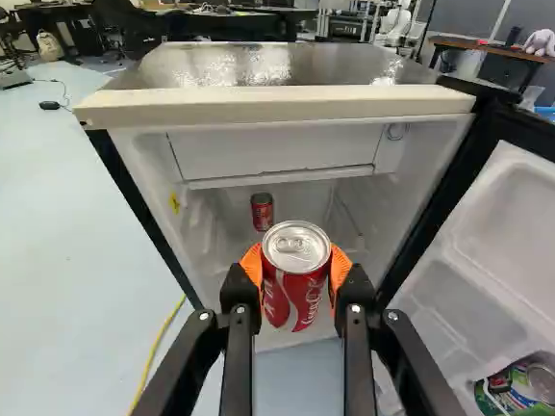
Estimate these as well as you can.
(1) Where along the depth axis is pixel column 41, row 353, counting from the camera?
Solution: Around 77.3 cm
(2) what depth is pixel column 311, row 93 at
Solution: Around 25.7 cm
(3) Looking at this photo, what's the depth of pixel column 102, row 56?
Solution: Around 453.0 cm
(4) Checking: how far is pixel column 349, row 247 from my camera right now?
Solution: Around 69.1 cm
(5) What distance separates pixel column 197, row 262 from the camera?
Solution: Around 44.4 cm
